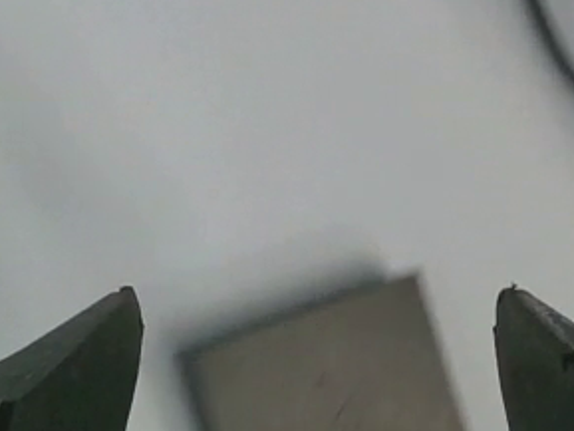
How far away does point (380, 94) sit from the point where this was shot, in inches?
13.3 inches
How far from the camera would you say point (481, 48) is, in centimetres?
36.3 centimetres
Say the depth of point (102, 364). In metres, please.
0.126 metres
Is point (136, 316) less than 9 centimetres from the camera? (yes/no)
no
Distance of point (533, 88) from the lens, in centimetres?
37.2 centimetres
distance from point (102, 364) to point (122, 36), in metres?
0.199 metres
